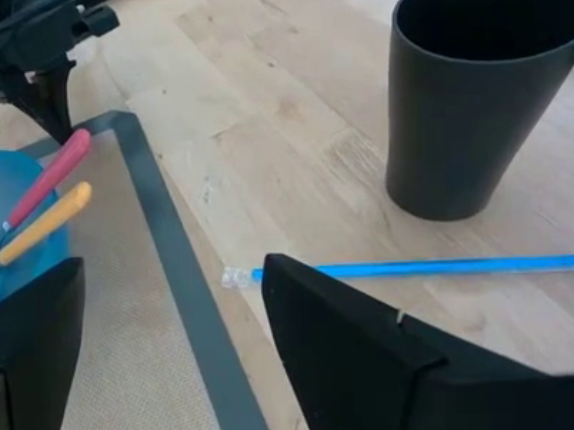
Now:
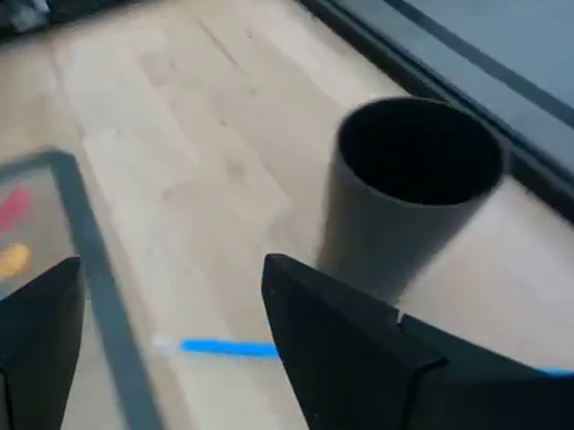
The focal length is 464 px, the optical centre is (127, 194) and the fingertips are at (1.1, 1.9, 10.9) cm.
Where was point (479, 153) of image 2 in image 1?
[562, 0]
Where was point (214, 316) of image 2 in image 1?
[280, 244]
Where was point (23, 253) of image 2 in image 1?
[86, 190]
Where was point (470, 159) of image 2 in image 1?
[553, 7]
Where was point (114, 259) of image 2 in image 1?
[173, 201]
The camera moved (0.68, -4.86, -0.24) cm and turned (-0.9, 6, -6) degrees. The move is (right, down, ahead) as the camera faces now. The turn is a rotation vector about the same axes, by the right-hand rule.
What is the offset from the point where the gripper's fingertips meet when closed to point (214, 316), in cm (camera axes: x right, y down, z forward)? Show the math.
In image 1: (280, 244)
Lens distortion: small
Without the rotation = (280, 244) rotated by (0.9, -6, 6) degrees = (222, 248)
Shift in y = 248 - 316 = -68 px
Pixels from centre = 248 - 194 = 54 px
Depth = (focal length * move down - pixels from centre * move ahead) / shift = (464 * (-4.86) - 54 * (-0.24)) / (-68) = (-2255.04 - (-12.96)) / (-68) = -2242.08 / (-68) = 33.0 cm
Right of the camera = (x - centre x) * depth / focal length = (214 - 127) * 33.0 / 464 = 6.2 cm
Down from the camera = (y - centre y) * depth / focal length = (316 - 194) * 33.0 / 464 = 8.7 cm
From the fingertips = (right, down, depth) - fingertips = (6.2, 8.7, 33.0) - (1.1, 1.9, 10.9) = (5.1, 6.8, 22.1) cm
Between the fingers? no
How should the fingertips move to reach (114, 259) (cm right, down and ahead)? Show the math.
In image 1: (173, 201)
Lens distortion: small
Without the rotation = (173, 201) rotated by (0.9, -6, 6) degrees = (124, 196)
Shift in y = 196 - 259 = -63 px
Pixels from centre = 196 - 194 = 2 px
Depth = (focal length * move down - pixels from centre * move ahead) / shift = (464 * (-4.86) - 2 * (-0.24)) / (-63) = (-2255.04 - (-0.48)) / (-63) = -2254.56 / (-63) = 35.8 cm
Right of the camera = (x - centre x) * depth / focal length = (114 - 127) * 35.8 / 464 = -1.0 cm
Down from the camera = (y - centre y) * depth / focal length = (259 - 194) * 35.8 / 464 = 5.0 cm
From the fingertips = (right, down, depth) - fingertips = (-1.0, 5.0, 35.8) - (1.1, 1.9, 10.9) = (-2.1, 3.1, 24.9) cm
Between the fingers? no
